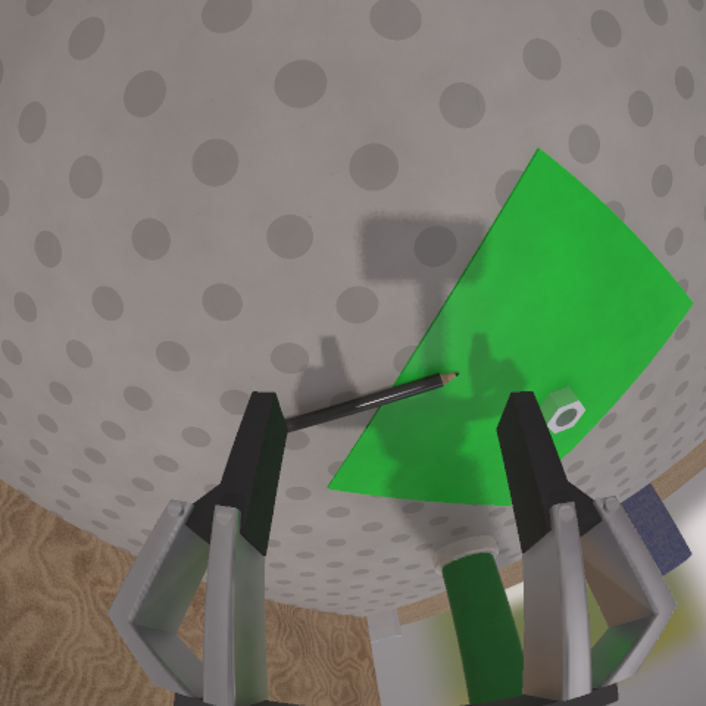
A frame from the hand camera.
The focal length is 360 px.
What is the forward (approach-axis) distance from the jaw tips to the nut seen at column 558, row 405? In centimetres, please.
8.0 centimetres.

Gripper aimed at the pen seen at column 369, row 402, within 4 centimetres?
No.

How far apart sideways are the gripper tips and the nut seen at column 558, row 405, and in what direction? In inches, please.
Right: 5.0 inches.

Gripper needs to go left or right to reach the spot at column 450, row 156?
Right.

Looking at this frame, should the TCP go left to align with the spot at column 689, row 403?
No.

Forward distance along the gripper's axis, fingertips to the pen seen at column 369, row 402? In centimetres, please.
6.7 centimetres.

